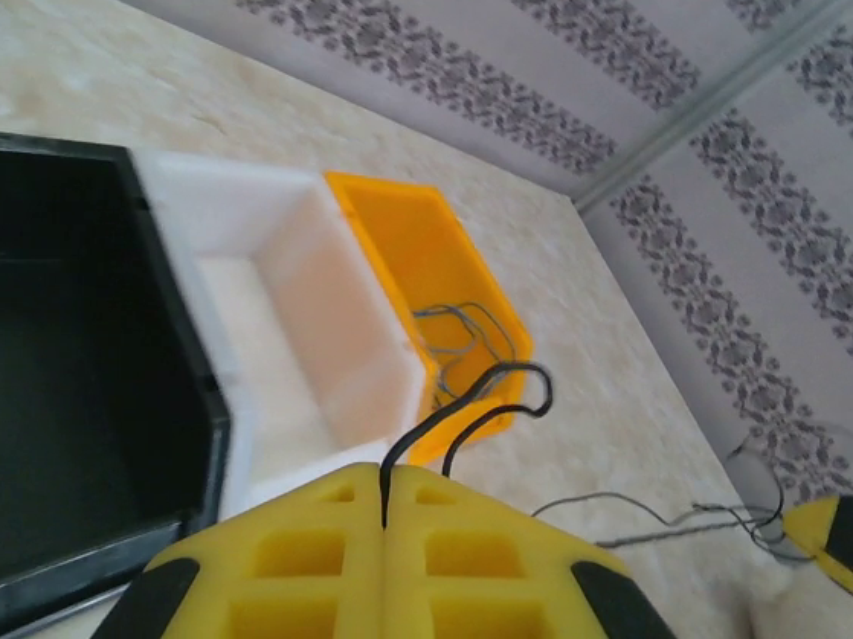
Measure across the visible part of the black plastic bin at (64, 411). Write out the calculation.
Physical size ≈ 17.9 cm
Opposite edges: (64, 142), (64, 606)
Size in the image = 606 − 142 = 464 px
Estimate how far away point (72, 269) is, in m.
0.304
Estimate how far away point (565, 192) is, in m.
0.899
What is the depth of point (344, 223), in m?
0.353
